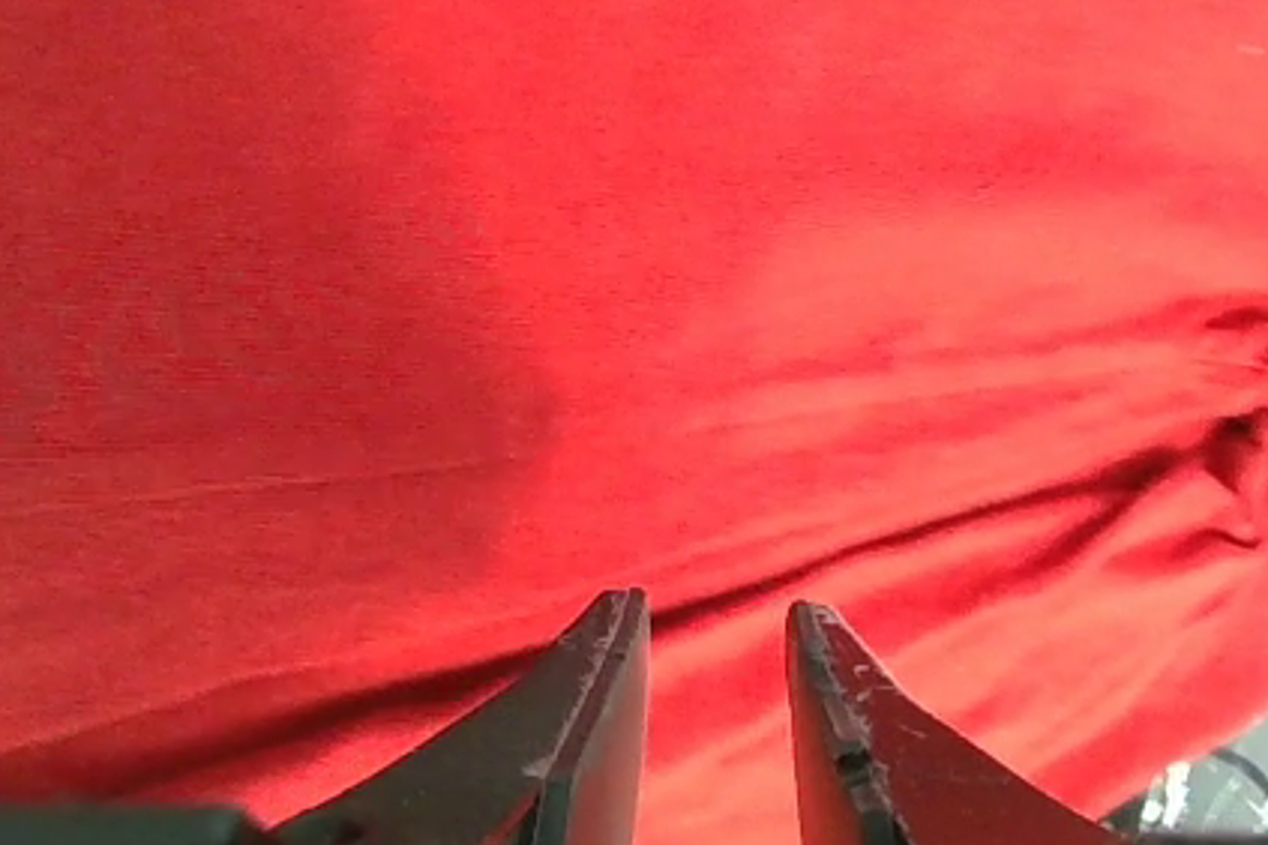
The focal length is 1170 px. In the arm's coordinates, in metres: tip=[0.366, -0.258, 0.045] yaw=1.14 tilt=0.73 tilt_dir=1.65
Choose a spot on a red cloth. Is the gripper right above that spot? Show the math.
Red cloth: at (382, 199)
Going straight down, the gripper lands at: (607, 535)
Error right in the picture ≈ -0.025 m
Error up in the picture ≈ 0.052 m
Picture right, in the arm's axes = (cos(yaw), sin(yaw)) = (cos(1.14), sin(1.14)) = (0.418, 0.909)
Picture up, in the arm's axes = (-sin(yaw), cos(yaw)) = (-0.909, 0.418)
Move = error right × picture right + error up × picture up = -0.025 × (0.418, 0.909) + 0.052 × (-0.909, 0.418) = (-0.058, -0.001) m
Goal = tip + move = (0.366, -0.258) + (-0.058, -0.001) = (0.308, -0.259) m
Length of the move = √((-0.058)² + (-0.001)²) = 0.058 m
Lined up (within 0.02 m)? 0.058 ≥ 0.02, so no
